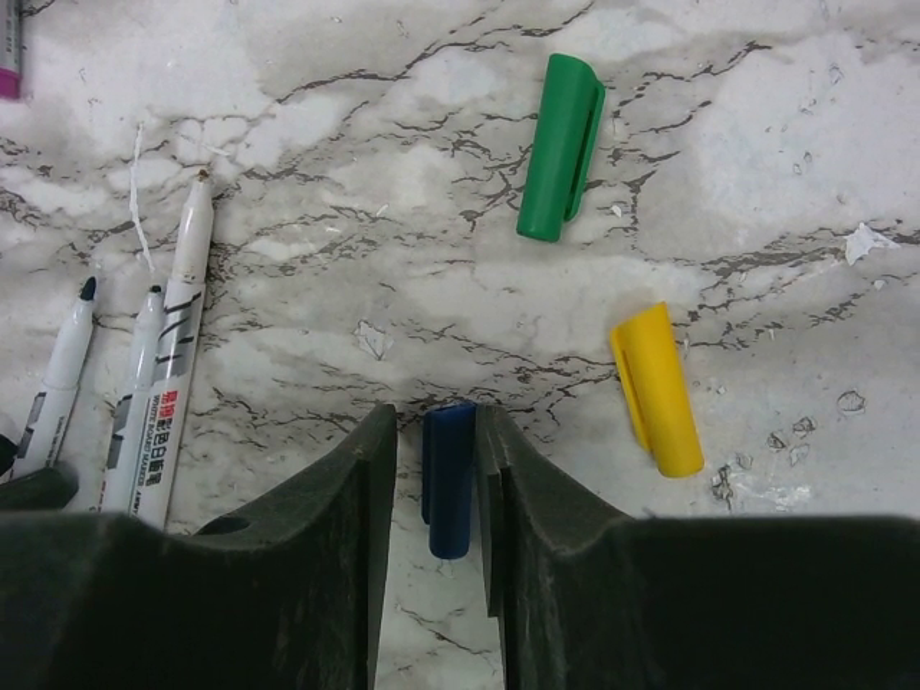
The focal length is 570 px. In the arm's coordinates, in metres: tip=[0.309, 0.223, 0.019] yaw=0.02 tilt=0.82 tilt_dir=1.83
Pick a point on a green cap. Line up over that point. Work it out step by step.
Green cap: pixel (572, 92)
Where the gripper would land: (436, 417)
Offset right in the image ≈ 0.035 m
Offset up in the image ≈ 0.077 m
Image right, in the arm's axes = (cos(yaw), sin(yaw)) = (cos(0.02), sin(0.02)) = (1.000, 0.020)
Image up, in the arm's axes = (-sin(yaw), cos(yaw)) = (-0.020, 1.000)
Move = offset right × image right + offset up × image up = 0.035 × (1.000, 0.020) + 0.077 × (-0.020, 1.000) = (0.033, 0.078) m
Goal = tip + move = (0.309, 0.223) + (0.033, 0.078) = (0.342, 0.301) m
Distance to move = √(0.033² + 0.078²) = 0.085 m
Lined up to begin with (within 0.02 m)? 0.085 ≥ 0.02, so no
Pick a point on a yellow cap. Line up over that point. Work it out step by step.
Yellow cap: pixel (643, 345)
Where the gripper would land: (436, 417)
Offset right in the image ≈ 0.051 m
Offset up in the image ≈ 0.020 m
Image right, in the arm's axes = (cos(yaw), sin(yaw)) = (cos(0.02), sin(0.02)) = (1.000, 0.020)
Image up, in the arm's axes = (-sin(yaw), cos(yaw)) = (-0.020, 1.000)
Move = offset right × image right + offset up × image up = 0.051 × (1.000, 0.020) + 0.020 × (-0.020, 1.000) = (0.051, 0.021) m
Goal = tip + move = (0.309, 0.223) + (0.051, 0.021) = (0.360, 0.244) m
Distance to move = √(0.051² + 0.021²) = 0.055 m
Lined up to begin with (within 0.02 m)? 0.055 ≥ 0.02, so no
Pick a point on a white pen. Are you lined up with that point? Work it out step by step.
White pen: pixel (164, 416)
Where the gripper would land: (436, 417)
Offset right in the image ≈ -0.082 m
Offset up in the image ≈ -0.003 m
Image right, in the arm's axes = (cos(yaw), sin(yaw)) = (cos(0.02), sin(0.02)) = (1.000, 0.020)
Image up, in the arm's axes = (-sin(yaw), cos(yaw)) = (-0.020, 1.000)
Move = offset right × image right + offset up × image up = -0.082 × (1.000, 0.020) + (-0.003) × (-0.020, 1.000) = (-0.082, -0.005) m
Goal = tip + move = (0.309, 0.223) + (-0.082, -0.005) = (0.227, 0.218) m
Distance to move = √((-0.082)² + (-0.005)²) = 0.082 m
Lined up (within 0.02 m)? 0.082 ≥ 0.02, so no
